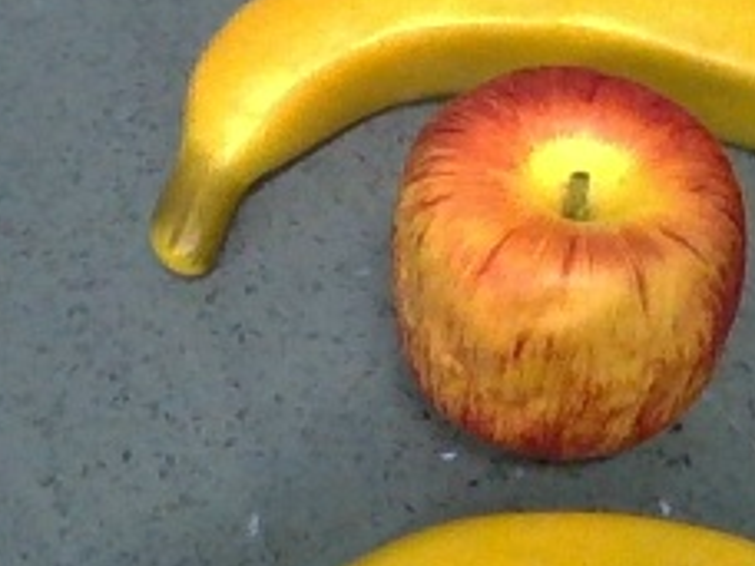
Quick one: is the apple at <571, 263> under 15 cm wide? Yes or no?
Yes

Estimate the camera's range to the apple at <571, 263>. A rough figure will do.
About 23 cm

